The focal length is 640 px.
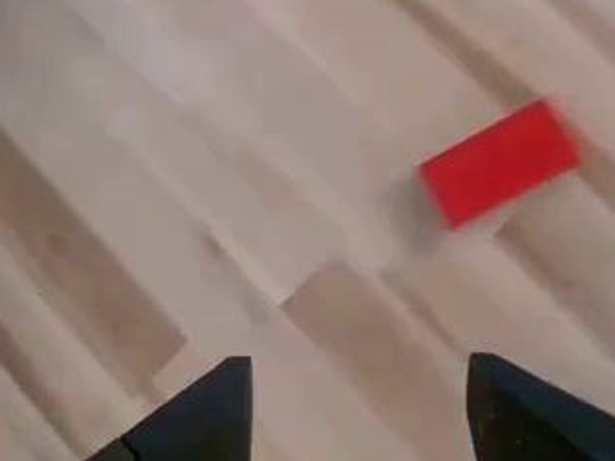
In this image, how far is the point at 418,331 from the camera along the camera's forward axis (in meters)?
0.29

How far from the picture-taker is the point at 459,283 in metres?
0.29

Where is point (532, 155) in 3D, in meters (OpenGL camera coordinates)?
(0.094, 0.031, -0.269)

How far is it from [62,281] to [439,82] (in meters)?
0.21

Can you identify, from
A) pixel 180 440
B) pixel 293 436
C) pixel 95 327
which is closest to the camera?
pixel 180 440

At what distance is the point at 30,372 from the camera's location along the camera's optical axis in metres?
0.33

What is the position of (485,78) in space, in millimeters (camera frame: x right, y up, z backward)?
(79, 67, -290)

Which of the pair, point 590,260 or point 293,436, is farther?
point 293,436

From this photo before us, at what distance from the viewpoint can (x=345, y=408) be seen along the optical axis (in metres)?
0.29

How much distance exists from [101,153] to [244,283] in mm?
100

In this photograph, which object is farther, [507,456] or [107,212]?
[107,212]

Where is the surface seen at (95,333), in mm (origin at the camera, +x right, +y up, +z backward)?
(-107, -52, -322)

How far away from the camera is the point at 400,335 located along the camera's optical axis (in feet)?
0.95

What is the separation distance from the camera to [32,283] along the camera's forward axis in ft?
1.08

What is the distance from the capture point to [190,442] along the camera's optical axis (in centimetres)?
7.2

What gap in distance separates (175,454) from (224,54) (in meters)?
0.27

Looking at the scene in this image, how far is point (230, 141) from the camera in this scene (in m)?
0.31

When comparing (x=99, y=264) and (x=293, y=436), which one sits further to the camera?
(x=99, y=264)

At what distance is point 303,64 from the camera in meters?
0.31

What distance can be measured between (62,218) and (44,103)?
0.06m

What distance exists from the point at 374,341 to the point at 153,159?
5.53 inches

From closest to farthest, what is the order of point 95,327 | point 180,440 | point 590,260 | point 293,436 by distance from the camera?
point 180,440 → point 590,260 → point 293,436 → point 95,327
